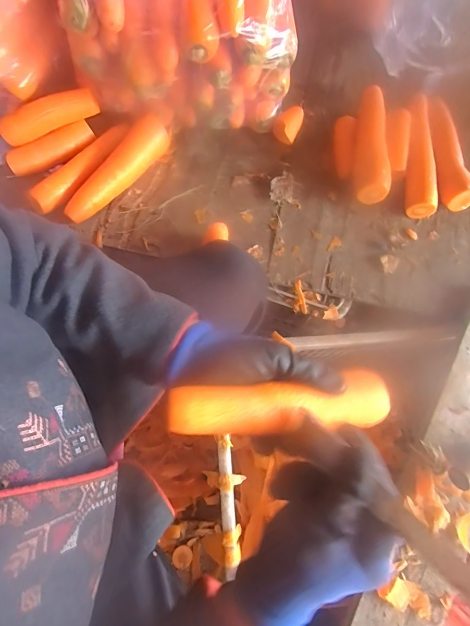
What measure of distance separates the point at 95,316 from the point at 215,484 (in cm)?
31.8

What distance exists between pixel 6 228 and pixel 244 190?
403 millimetres

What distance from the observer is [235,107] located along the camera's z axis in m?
0.538

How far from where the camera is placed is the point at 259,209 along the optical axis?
565 millimetres

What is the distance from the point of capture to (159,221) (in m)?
0.558

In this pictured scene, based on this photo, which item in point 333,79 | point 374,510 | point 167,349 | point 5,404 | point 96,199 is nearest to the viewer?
point 5,404

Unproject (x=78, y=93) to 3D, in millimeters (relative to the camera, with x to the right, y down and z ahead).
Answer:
(-250, -352, 522)

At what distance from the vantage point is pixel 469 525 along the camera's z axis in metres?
0.414

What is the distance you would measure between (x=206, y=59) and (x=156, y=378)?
45.9 centimetres

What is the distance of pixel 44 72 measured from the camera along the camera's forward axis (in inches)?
20.25

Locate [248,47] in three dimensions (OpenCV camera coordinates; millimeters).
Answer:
(19, -370, 454)

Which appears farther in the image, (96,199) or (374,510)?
(96,199)

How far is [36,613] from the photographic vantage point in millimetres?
175

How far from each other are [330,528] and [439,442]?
13.10 inches

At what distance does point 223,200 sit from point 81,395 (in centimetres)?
42.1

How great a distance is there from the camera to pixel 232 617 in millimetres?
234

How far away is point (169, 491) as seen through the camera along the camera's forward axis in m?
0.683

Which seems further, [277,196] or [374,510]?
[277,196]

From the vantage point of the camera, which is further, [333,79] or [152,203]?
[333,79]

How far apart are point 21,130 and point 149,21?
269 millimetres

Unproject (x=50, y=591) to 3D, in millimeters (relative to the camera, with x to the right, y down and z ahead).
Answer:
(-104, 156, 183)

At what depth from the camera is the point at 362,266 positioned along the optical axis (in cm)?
54.0

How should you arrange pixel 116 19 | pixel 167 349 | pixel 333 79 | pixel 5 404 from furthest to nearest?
pixel 333 79 → pixel 116 19 → pixel 167 349 → pixel 5 404
